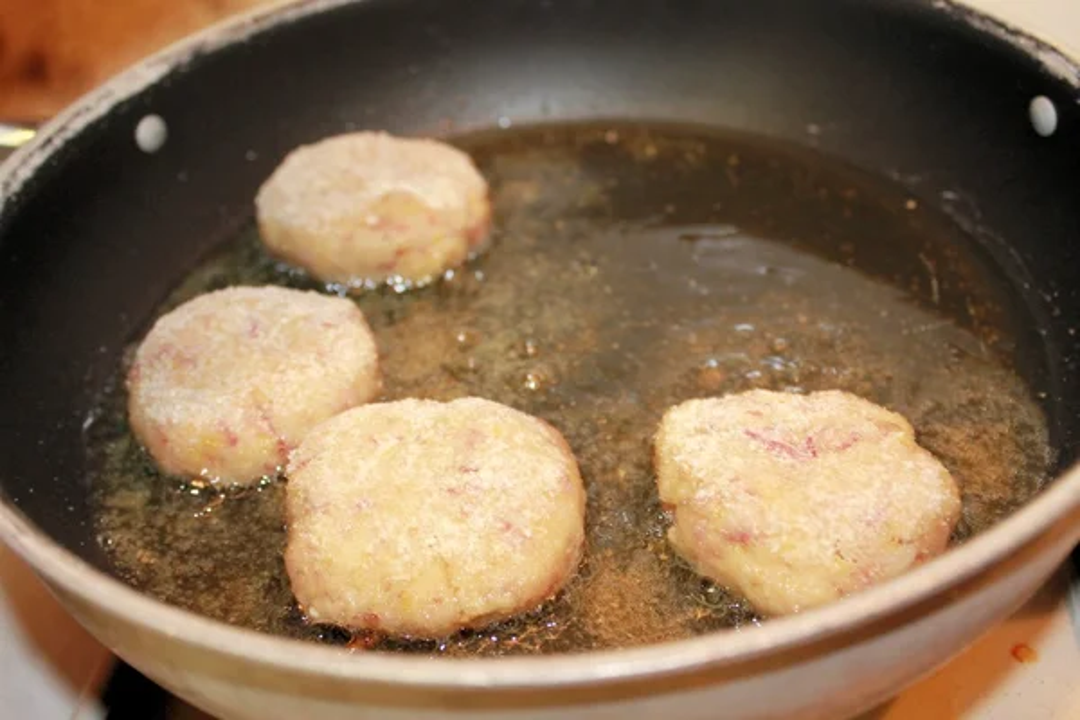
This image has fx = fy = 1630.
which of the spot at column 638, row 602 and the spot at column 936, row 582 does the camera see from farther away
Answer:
the spot at column 638, row 602
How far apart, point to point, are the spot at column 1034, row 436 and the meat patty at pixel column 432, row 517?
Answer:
0.162 m
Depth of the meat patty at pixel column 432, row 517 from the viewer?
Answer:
0.392 m
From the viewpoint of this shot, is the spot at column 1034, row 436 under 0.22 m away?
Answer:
no
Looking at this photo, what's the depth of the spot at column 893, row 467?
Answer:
0.397 m
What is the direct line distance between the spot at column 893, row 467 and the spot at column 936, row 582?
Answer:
0.082 m
